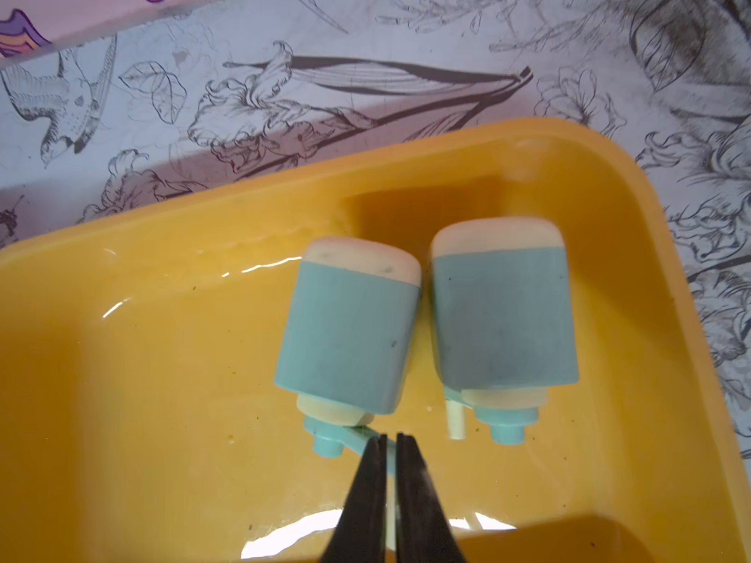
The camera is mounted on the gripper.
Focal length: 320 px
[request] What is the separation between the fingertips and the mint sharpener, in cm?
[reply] 4.8 cm.
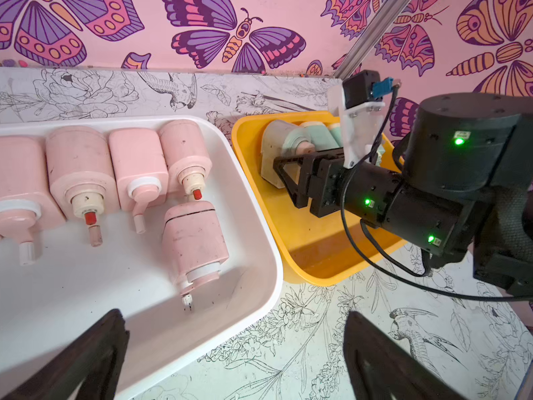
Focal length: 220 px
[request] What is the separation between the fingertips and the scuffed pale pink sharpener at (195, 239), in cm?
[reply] 13.1 cm.
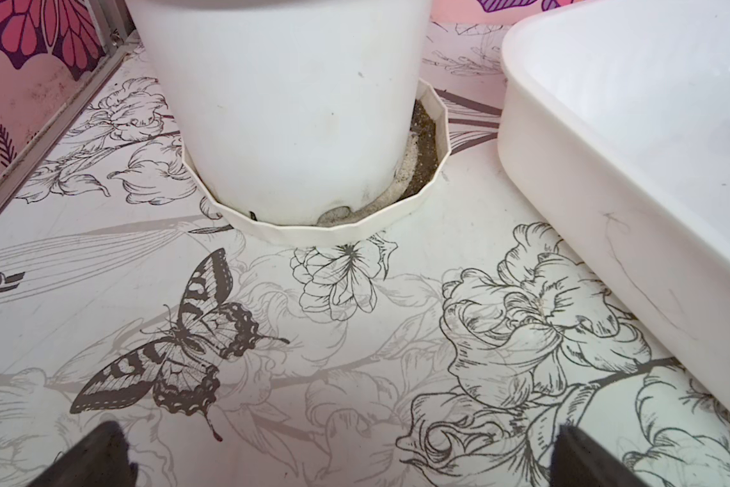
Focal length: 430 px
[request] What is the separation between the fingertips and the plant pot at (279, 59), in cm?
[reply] 11.5 cm.
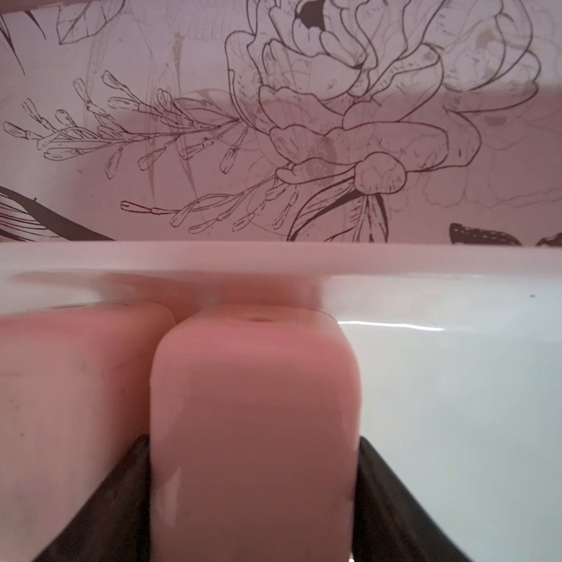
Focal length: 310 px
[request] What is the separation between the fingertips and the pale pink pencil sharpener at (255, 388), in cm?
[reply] 3.6 cm.
